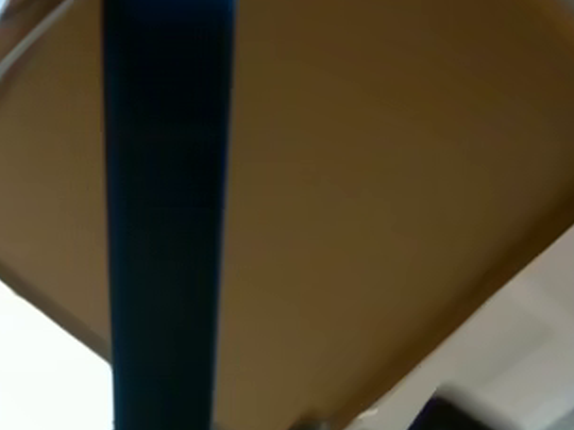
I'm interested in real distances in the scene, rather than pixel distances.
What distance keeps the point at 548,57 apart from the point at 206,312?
97.0cm

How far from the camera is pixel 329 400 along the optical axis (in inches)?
42.09

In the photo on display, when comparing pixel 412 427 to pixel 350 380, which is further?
pixel 350 380

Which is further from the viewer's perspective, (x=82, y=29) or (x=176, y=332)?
(x=82, y=29)

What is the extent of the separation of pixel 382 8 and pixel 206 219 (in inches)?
34.77

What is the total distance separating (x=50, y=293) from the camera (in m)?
1.001

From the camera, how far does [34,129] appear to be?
0.909 m

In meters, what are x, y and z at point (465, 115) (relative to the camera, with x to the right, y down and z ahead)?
(0.247, -0.140, 0.937)

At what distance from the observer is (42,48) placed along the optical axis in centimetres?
86.9

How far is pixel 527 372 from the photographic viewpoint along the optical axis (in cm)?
270.3

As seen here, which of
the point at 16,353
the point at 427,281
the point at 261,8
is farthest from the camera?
the point at 16,353

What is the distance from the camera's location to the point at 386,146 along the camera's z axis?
3.068 feet

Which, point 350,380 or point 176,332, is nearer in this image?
point 176,332

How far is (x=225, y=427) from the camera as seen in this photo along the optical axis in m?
1.066

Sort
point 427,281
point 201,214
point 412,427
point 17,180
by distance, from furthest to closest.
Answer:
point 427,281 > point 17,180 > point 412,427 > point 201,214

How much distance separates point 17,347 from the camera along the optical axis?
248.9 centimetres

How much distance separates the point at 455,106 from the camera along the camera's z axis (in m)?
0.930

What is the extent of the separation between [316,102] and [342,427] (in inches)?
22.27

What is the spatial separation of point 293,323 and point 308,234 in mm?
156

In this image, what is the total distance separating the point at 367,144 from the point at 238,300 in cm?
31.2

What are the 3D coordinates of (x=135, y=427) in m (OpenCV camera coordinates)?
(-0.015, 0.021, 0.057)

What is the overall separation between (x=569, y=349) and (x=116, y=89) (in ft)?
9.568

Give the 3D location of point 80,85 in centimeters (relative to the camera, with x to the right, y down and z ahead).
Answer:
(-31.0, -19.4, 89.1)
